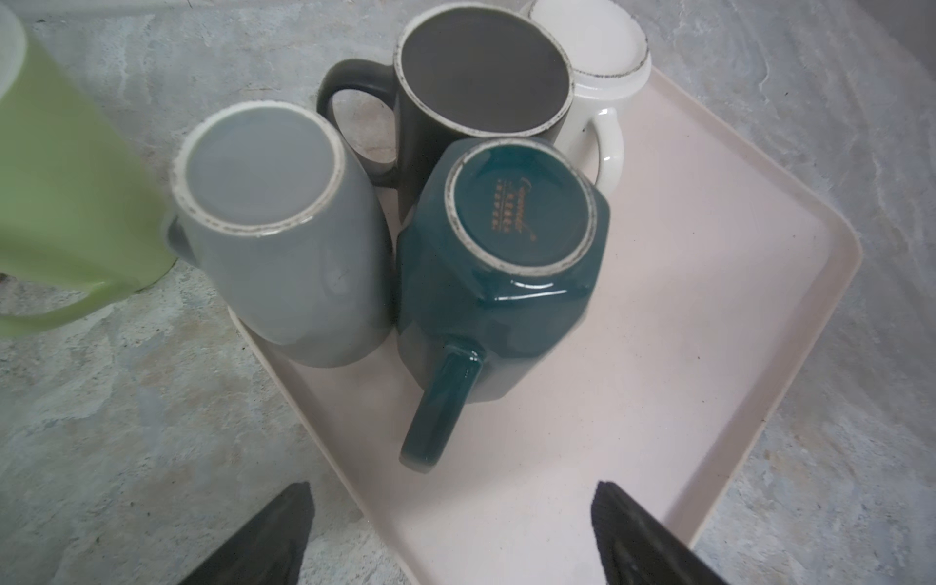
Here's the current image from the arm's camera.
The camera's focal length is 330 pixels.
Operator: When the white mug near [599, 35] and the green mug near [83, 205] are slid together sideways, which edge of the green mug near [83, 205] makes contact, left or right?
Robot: Right
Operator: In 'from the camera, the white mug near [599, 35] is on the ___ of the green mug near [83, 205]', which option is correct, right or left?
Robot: Right
